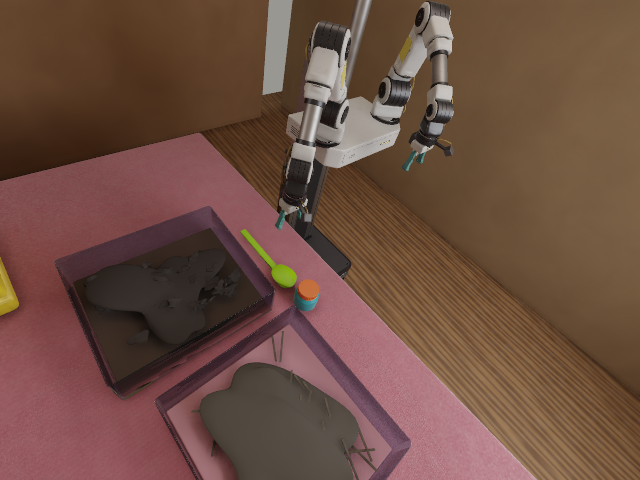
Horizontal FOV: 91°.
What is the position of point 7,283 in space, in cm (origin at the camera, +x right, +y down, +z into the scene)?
(-88.5, 12.3, 89.8)

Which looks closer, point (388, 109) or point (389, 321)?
point (388, 109)

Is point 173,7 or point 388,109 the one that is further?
point 173,7

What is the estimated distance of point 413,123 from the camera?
94.91 inches

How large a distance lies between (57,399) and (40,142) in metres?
2.055

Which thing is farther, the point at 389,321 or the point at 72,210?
the point at 389,321

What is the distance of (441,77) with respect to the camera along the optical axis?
94.6 cm

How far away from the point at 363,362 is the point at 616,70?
182.6 centimetres

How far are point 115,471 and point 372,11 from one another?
2.806 metres

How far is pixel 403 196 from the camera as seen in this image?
2.770 m

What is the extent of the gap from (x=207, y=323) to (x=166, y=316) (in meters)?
0.122

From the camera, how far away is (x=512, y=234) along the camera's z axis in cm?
221.2

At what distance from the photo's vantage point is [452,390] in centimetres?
182.9

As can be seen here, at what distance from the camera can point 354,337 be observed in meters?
1.090

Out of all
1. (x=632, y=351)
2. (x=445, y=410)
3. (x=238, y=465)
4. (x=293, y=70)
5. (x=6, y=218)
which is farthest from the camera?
(x=293, y=70)

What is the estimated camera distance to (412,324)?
205.5 centimetres

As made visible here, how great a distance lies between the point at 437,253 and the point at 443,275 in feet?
0.687

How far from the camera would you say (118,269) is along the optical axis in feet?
3.232

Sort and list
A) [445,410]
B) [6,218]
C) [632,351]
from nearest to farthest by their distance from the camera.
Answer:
[445,410]
[6,218]
[632,351]

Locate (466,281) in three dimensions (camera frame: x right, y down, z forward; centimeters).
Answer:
(110.3, 31.2, 238.9)

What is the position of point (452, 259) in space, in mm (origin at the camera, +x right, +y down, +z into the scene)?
(1047, 154, 2507)

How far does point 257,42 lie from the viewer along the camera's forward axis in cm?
267.3

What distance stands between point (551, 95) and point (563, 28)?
0.310m
